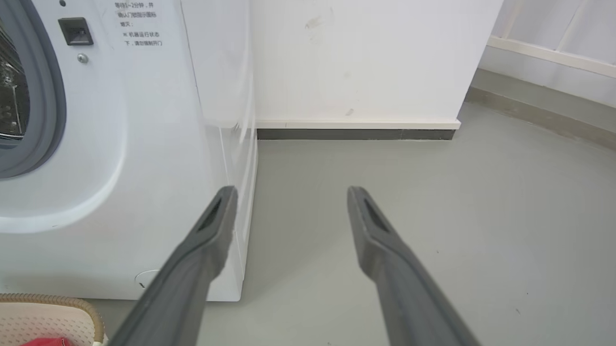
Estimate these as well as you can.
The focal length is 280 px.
Q: Guess how far the spot at pixel (84, 330) is from the lens. No need to be exact. Spell it out.
A: Fifteen inches.
Q: So how far away from us is the spot at pixel (70, 197) in this picture? No need to be exact. Spell it out.
A: Thirteen inches.
Q: What is the distance between the camera and the spot at pixel (343, 309)? No need to be exact. Spell it out.
A: Twenty-one inches.
Q: Estimate the true distance between the spot at pixel (70, 197) and the spot at pixel (84, 330). No need to be exact. Spell it out.
A: Nine inches.
Q: What distance is the spot at pixel (515, 273) from the camera at? No need to be exact. Spell it out.
A: Twenty-four inches.
Q: Guess how far the spot at pixel (87, 262) is from the lens. No need to be exact. Spell it out.
A: Sixteen inches.
